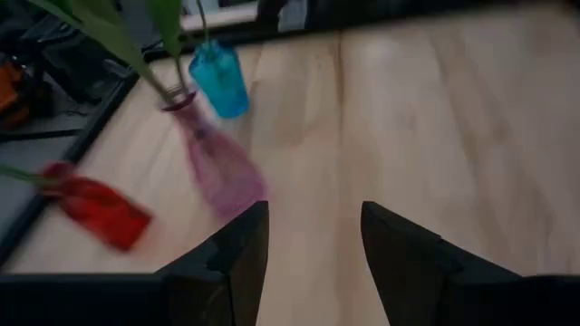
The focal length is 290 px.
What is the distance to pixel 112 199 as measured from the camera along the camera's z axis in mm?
302

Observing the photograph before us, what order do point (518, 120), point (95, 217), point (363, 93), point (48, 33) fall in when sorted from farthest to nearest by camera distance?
point (48, 33) → point (363, 93) → point (518, 120) → point (95, 217)

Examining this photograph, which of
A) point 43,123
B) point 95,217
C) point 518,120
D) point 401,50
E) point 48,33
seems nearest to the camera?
point 95,217

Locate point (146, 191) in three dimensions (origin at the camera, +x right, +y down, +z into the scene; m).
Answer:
(-0.186, 0.033, 0.372)

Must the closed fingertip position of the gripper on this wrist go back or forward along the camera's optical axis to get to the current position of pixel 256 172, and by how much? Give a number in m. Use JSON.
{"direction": "forward", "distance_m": 0.197}

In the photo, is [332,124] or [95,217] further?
[332,124]

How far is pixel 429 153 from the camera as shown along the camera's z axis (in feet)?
1.046

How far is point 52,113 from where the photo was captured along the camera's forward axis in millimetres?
2223

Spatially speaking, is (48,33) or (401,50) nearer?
(401,50)

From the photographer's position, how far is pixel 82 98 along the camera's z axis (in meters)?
2.169

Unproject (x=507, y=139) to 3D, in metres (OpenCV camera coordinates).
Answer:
(0.229, -0.028, 0.310)

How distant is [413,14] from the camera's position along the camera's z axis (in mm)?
484

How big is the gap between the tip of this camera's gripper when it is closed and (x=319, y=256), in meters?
0.177

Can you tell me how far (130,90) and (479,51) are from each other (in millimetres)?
581

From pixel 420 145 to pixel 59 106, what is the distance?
2.799m

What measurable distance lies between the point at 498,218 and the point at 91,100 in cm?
257.2

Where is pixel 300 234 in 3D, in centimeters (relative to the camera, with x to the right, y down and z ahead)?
(0.8, 6.8, 29.1)

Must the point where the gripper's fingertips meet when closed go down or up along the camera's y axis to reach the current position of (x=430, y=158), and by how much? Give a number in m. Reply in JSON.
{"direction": "up", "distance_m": 0.027}

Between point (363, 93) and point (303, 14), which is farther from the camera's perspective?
point (303, 14)

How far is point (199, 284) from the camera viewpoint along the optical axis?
0.148ft

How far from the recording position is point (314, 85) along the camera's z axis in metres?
0.435

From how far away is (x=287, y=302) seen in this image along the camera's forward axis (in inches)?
9.99

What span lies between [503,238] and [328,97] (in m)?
0.262

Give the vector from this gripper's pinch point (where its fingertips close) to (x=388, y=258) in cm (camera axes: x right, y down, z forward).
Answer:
(1.7, 0.8, -2.6)

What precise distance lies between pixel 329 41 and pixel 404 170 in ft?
0.979

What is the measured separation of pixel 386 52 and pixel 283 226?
0.322 meters

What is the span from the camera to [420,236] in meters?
0.076
